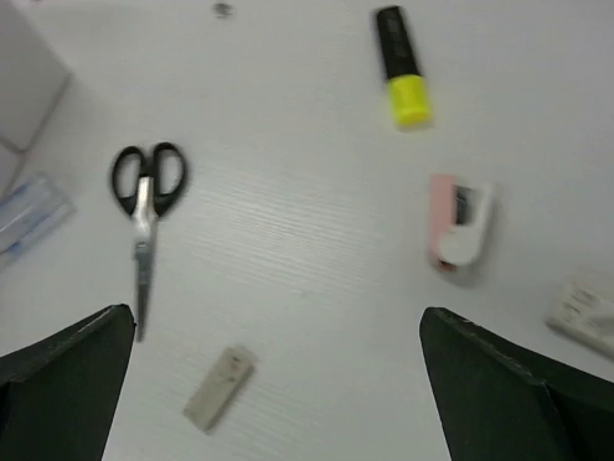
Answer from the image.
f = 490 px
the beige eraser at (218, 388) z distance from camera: 12.8 inches
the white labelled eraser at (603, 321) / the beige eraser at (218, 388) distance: 9.6 inches
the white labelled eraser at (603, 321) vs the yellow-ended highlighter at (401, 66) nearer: the white labelled eraser
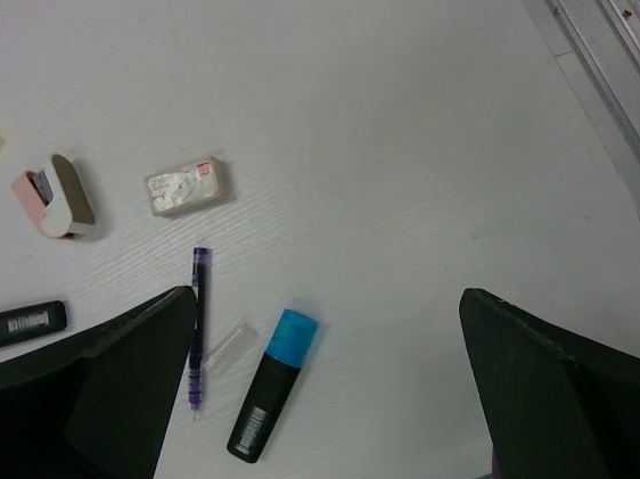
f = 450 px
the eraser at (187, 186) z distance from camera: 12.5 inches
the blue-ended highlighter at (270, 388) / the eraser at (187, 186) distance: 5.9 inches
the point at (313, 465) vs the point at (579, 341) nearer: the point at (579, 341)
